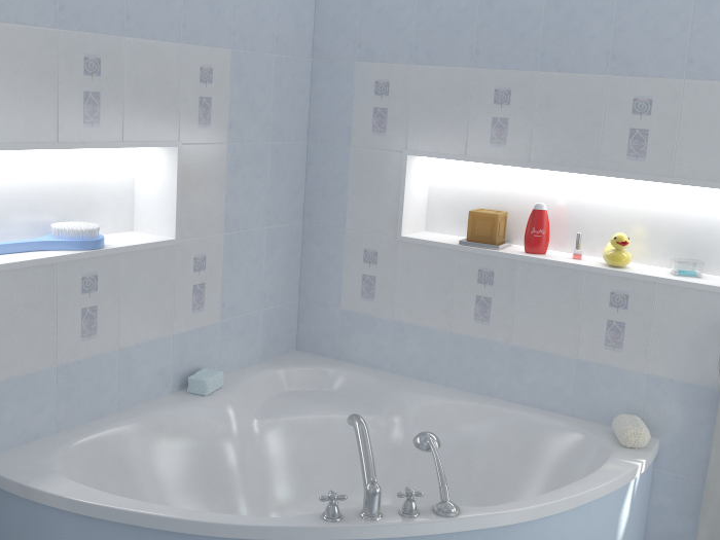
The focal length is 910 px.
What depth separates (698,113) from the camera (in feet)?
9.58

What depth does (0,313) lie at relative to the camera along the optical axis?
2610 mm

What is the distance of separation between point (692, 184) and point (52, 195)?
2070 mm

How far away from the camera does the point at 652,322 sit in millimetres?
3091

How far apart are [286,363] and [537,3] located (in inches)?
66.7

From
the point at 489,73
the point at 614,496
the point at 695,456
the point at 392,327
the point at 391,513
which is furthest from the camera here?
the point at 392,327

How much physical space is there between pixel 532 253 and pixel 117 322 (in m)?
1.49

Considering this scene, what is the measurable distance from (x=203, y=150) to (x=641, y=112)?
1.51m

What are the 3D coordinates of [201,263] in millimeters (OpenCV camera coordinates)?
(-572, -23, 3305)

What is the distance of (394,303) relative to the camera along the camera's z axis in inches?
143

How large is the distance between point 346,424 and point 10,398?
4.00 feet

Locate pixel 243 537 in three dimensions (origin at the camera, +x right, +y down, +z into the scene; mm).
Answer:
(-298, 684, 2351)

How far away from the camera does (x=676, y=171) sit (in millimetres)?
2983

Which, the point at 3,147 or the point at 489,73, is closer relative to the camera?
the point at 3,147

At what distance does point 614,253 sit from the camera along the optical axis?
10.4ft

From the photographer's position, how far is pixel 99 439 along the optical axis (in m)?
2.90

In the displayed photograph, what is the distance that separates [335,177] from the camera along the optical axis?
3.69 m

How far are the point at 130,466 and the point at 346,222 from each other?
1.30m

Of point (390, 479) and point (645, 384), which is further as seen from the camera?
point (390, 479)

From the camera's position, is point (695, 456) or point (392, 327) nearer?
point (695, 456)

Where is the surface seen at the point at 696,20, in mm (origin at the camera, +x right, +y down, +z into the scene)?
(1081, -802, 2888)

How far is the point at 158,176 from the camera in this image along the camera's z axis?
3.17 metres

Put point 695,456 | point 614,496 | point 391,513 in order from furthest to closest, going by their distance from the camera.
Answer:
point 695,456 > point 614,496 > point 391,513
